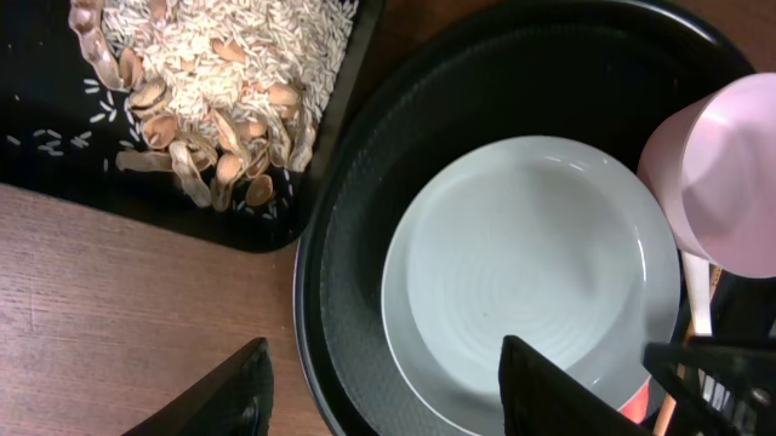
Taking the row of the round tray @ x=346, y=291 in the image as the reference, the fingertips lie below it.
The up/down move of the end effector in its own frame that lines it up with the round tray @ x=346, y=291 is 76 millimetres down.
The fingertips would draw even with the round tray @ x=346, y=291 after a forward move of 129 millimetres.
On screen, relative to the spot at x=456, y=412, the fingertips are higher.
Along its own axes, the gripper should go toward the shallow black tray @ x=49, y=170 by 169 millimetres to the left and 9 millimetres up.
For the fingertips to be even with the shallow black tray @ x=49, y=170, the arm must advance 114 millimetres.
